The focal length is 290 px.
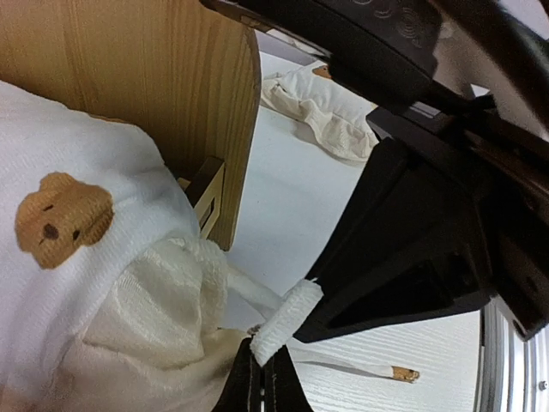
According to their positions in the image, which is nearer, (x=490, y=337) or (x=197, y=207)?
(x=197, y=207)

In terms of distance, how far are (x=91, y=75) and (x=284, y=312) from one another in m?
0.159

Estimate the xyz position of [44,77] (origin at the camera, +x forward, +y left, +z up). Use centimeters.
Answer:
(14.3, 14.8, 8.2)

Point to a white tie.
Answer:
(287, 317)

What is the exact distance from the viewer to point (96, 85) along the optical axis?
14.1 cm

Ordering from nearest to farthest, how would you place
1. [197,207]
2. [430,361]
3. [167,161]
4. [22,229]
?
1. [22,229]
2. [197,207]
3. [167,161]
4. [430,361]

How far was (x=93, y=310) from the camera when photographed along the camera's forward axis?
0.071 m

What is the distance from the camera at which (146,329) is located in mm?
80

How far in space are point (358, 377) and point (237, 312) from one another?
0.106 metres

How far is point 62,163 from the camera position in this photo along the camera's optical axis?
0.272ft

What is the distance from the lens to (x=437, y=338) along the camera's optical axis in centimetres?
21.3

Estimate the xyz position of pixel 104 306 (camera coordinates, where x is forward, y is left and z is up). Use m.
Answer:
(0.073, 0.048, -0.031)

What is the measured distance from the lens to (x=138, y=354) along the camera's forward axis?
7.7 centimetres

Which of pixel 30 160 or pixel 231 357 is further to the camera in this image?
pixel 231 357

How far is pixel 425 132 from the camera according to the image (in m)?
0.084

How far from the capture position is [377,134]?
0.376ft

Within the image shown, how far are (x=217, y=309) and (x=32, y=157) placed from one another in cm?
8.4

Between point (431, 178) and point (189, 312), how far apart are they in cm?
8.7
